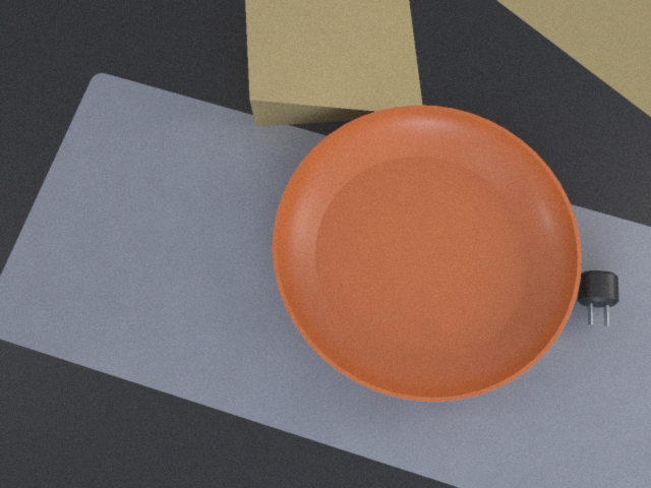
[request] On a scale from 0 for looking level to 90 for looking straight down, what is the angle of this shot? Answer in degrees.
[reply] 74°
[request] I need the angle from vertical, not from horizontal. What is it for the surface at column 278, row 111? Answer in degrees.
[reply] 0°
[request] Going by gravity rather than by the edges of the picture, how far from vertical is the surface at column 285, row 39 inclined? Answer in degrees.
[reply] 72°
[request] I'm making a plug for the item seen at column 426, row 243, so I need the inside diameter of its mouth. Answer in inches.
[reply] 9 in
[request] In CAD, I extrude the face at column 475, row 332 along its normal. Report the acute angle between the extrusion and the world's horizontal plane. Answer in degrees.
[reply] 90°
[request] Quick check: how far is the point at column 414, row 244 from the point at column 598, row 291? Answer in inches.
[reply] 6 in
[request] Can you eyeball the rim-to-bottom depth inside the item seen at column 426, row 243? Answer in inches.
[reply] 1 in
